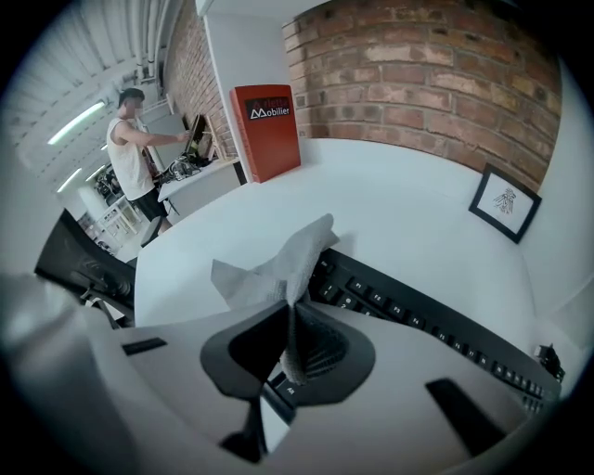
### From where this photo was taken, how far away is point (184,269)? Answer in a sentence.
Relative to the camera, point (184,269) sits at a depth of 0.185 m.

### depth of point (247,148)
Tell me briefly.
The picture puts point (247,148) at a depth of 0.325 m.

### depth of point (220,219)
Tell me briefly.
The distance between the lens and point (220,219) is 0.274 m.

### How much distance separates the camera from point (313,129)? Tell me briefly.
The range from the camera to point (313,129) is 0.464 m.

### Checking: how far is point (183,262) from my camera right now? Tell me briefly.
In camera coordinates, point (183,262) has a depth of 0.197 m.

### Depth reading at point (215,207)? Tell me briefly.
Point (215,207) appears at a camera distance of 0.320 m.

